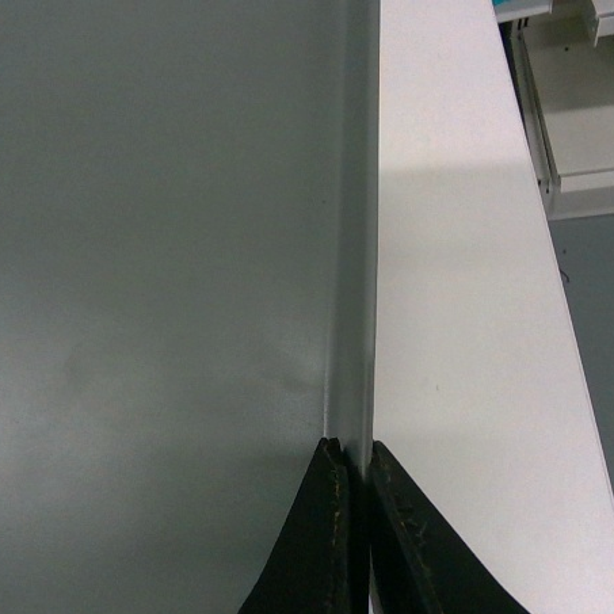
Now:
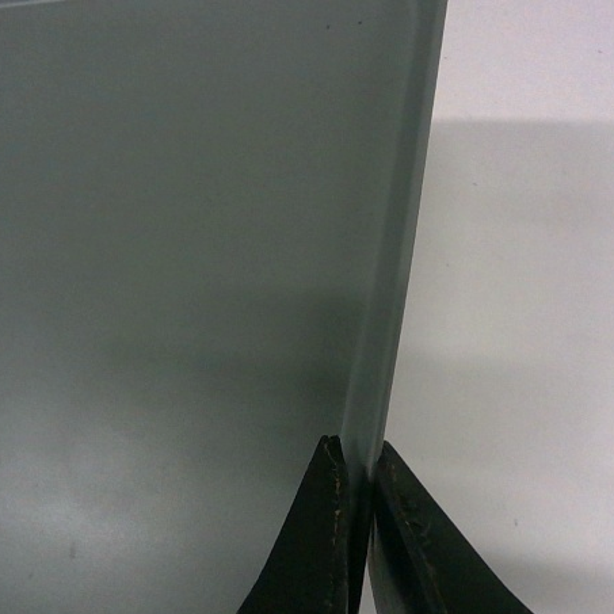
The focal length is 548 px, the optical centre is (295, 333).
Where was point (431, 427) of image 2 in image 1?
hidden
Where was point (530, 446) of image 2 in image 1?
[429, 418]
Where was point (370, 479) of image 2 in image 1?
on the gripper
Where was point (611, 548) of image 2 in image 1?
[507, 484]
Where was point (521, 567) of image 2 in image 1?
hidden
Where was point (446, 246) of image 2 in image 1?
hidden
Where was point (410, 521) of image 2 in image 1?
on the gripper
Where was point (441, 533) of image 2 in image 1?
on the gripper
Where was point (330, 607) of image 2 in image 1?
on the gripper
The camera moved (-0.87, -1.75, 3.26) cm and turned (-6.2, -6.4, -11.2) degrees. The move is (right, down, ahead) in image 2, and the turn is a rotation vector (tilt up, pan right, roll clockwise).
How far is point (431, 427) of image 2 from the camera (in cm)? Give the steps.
Same point in image 1: hidden, so can't triangulate
Depth ≈ 21.7 cm
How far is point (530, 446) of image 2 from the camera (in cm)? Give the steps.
Same point in image 1: (429, 418)
Lens distortion: small
Corrected for the turn = (429, 418) rotated by (6.2, 6.4, 11.2) degrees = (479, 391)
Parallax in y = 391 - 446 = -55 px
Pixels from centre = 391 - 333 = 58 px
Depth = (focal length · move down - pixels from centre · move ahead) / parallax = (548 · (-1.75) - 58 · 3.26) / (-55) = (-959 - 189.08) / (-55) = -1148.08 / (-55) = 20.9 cm
